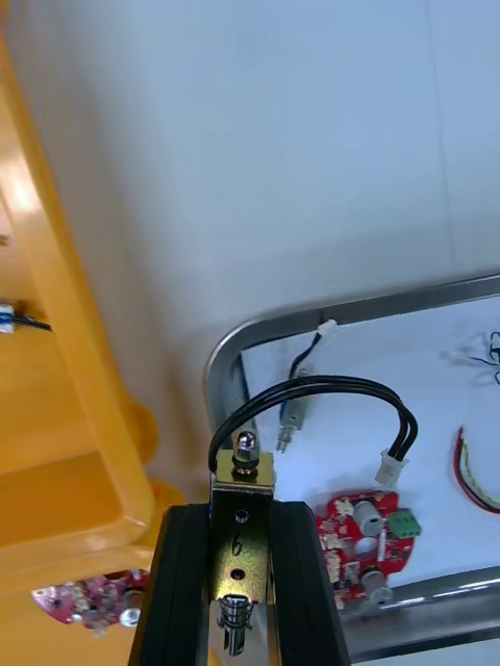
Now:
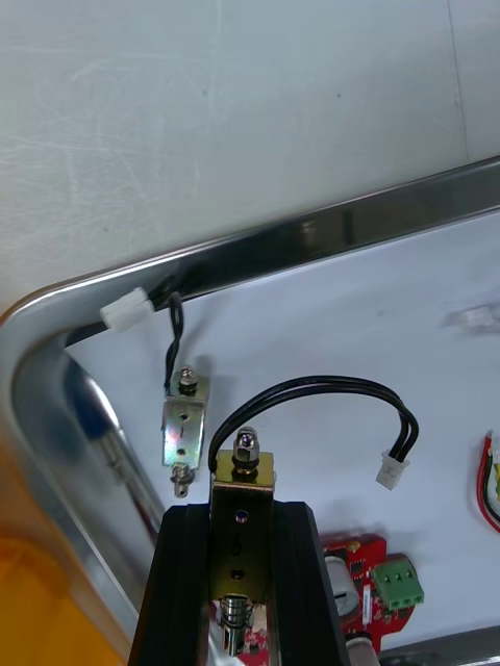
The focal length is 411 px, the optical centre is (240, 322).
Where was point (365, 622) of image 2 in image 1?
[379, 560]
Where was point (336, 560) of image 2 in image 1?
[368, 503]
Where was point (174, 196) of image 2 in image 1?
[311, 277]
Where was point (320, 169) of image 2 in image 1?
[384, 271]
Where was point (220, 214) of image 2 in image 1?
[332, 288]
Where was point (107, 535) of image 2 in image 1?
hidden
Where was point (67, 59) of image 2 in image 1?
[273, 209]
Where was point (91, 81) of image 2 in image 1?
[282, 220]
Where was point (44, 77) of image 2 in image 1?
[260, 215]
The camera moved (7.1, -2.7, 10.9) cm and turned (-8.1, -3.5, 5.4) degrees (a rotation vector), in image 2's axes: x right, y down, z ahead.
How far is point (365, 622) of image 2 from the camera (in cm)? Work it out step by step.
Match in image 1: (379, 560)
Lens distortion: too large to triangulate
Depth: about 19.4 cm
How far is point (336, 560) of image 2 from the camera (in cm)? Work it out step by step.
Match in image 1: (368, 503)
Lens distortion: small
Without the rotation = (368, 503) rotated by (8.1, 3.5, -5.4) degrees = (403, 427)
Disparity in y = 427 - 560 = -133 px
Pixels from centre = 427 - 322 = 105 px
Depth = (focal length * move down - pixels from centre * move ahead) / disparity = (411 * (-2.7) - 105 * 10.9) / (-133) = (-1109.7 - 1144.5) / (-133) = -2254.2 / (-133) = 16.9 cm
